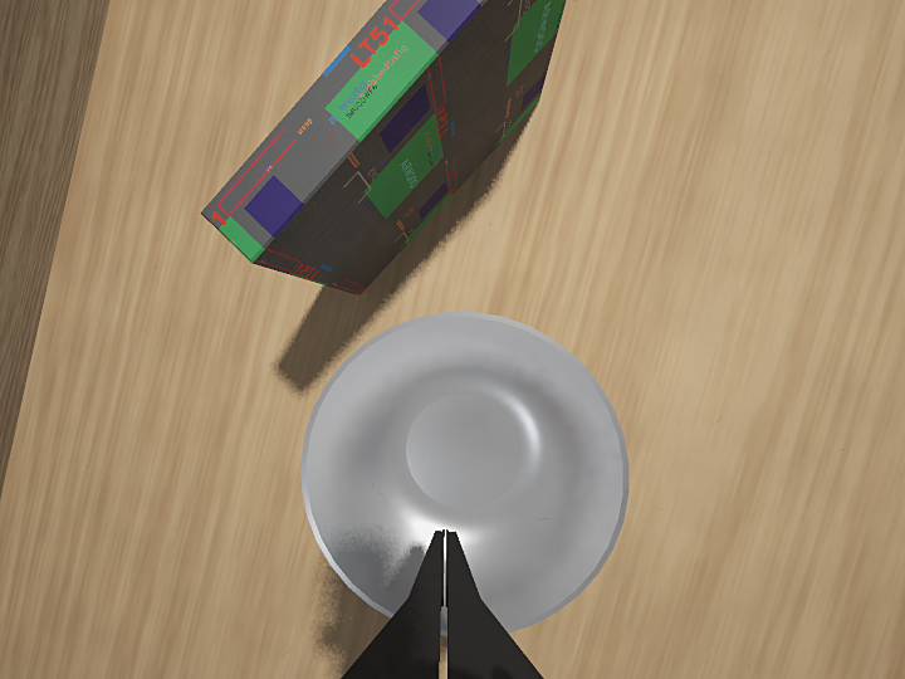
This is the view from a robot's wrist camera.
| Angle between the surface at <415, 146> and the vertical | 0 deg |
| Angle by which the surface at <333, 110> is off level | 0 deg |
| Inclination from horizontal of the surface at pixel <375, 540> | 48 deg |
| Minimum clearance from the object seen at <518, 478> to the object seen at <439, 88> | 33 mm |
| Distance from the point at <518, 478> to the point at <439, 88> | 211 mm |
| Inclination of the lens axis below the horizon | 86 deg |
